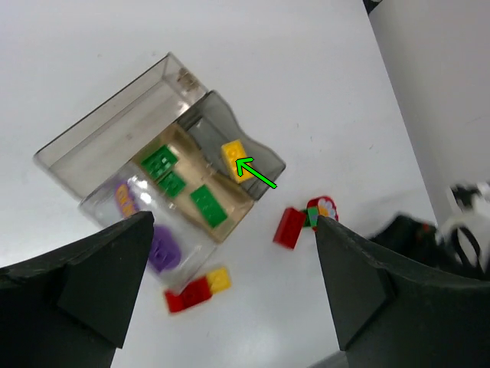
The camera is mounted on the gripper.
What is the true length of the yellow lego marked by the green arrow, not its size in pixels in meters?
0.065 m.
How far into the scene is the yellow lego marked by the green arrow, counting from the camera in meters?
0.475 m.
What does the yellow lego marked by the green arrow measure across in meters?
0.036 m.
